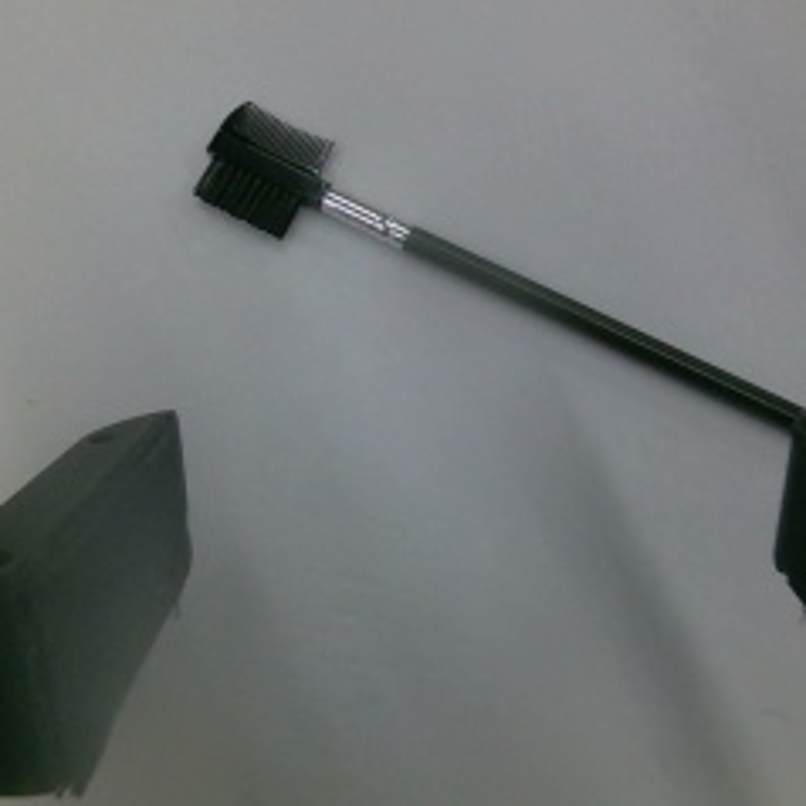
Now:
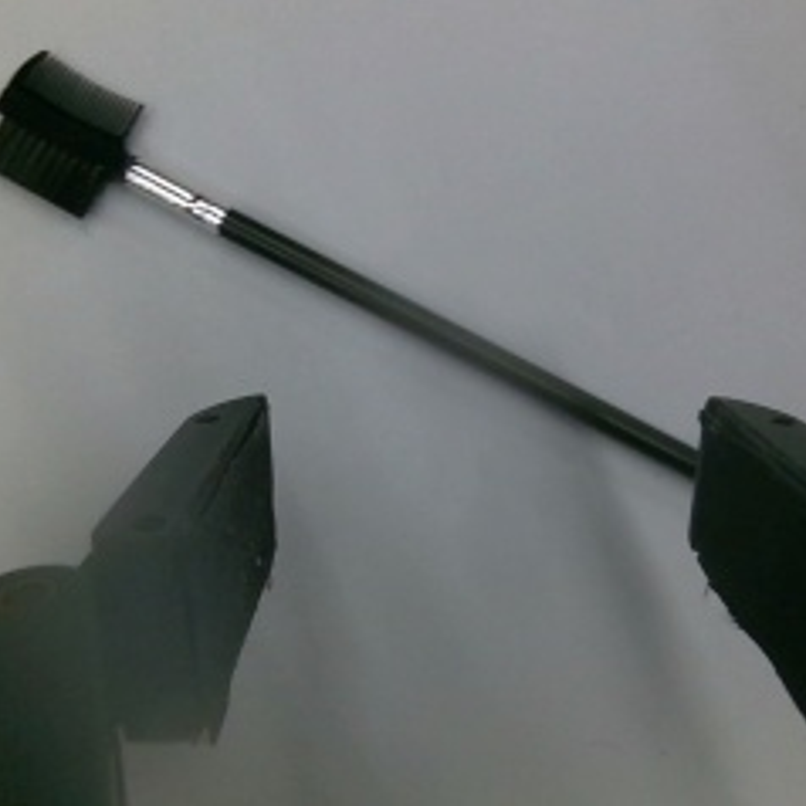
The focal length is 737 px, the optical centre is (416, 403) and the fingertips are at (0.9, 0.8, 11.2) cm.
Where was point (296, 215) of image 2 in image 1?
[471, 230]
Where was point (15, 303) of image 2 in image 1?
[219, 314]
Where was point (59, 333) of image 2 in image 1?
[258, 339]
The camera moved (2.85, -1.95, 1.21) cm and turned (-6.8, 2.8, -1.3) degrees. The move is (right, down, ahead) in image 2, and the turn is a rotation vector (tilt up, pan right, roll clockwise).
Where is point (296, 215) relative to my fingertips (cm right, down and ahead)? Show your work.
In image 1: (471, 230)
Lens distortion: small
With the camera's turn undone = (471, 230) rotated by (6.8, -2.8, 1.3) degrees = (441, 136)
Disparity in x = 441 - 296 = 145 px
Pixels from centre = 441 - 416 = 25 px
Depth = (focal length * move right - pixels from centre * move ahead) / disparity = (737 * 2.85 - 25 * 1.21) / 145 = (2100.45 - 30.25) / 145 = 2070.2 / 145 = 14.3 cm
Right of the camera = (x - centre x) * depth / focal length = (296 - 416) * 14.3 / 737 = -2.3 cm
Down from the camera = (y - centre y) * depth / focal length = (215 - 403) * 14.3 / 737 = -3.6 cm
Offset = (right, down, depth) - fingertips = (-2.3, -3.6, 14.3) - (0.9, 0.8, 11.2) = (-3.2, -4.4, 3.1) cm
Would closing now pinch that exact spot? no
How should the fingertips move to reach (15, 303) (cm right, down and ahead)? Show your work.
In image 1: (219, 314)
Lens distortion: small
With the camera's turn undone = (219, 314) rotated by (6.8, -2.8, 1.3) degrees = (178, 216)
Disparity in x = 178 - 15 = 163 px
Pixels from centre = 178 - 416 = -238 px
Depth = (focal length * move right - pixels from centre * move ahead) / disparity = (737 * 2.85 - (-238) * 1.21) / 163 = (2100.45 - (-287.98)) / 163 = 2388.43 / 163 = 14.7 cm
Right of the camera = (x - centre x) * depth / focal length = (15 - 416) * 14.7 / 737 = -8.0 cm
Down from the camera = (y - centre y) * depth / focal length = (303 - 403) * 14.7 / 737 = -2.0 cm
Offset = (right, down, depth) - fingertips = (-8.0, -2.0, 14.7) - (0.9, 0.8, 11.2) = (-8.9, -2.8, 3.5) cm
Would closing now pinch that exact spot? no
